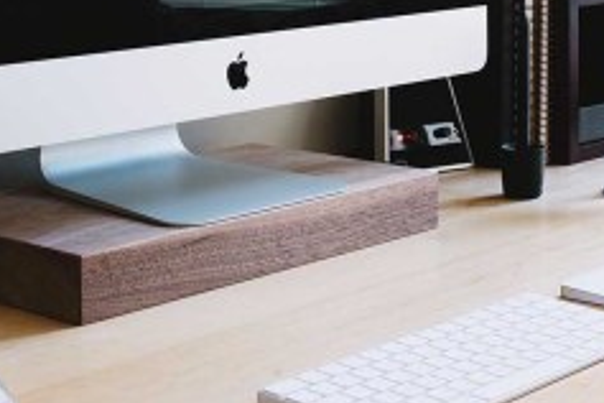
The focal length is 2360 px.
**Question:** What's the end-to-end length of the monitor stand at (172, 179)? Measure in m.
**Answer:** 0.22 m

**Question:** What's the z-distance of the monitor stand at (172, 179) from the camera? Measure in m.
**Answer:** 1.72 m

